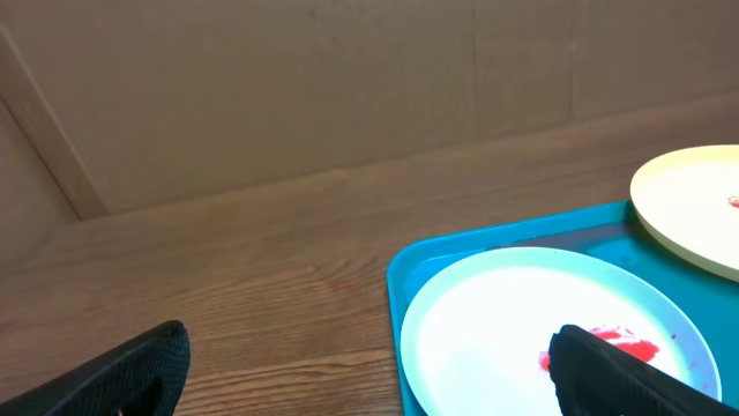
How far does the arm still need to advance before the fingertips are even with the turquoise tray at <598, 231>? (Unit: metres) Digits only. 0.239
How far forward of the tool tip is the plate at <489, 310>, along the tool axis? (Unit: metres) Digits only. 0.161
am i left of the turquoise tray
True or false? True.
Identify whether the plate at <489, 310> is left or right of the gripper in the image. right
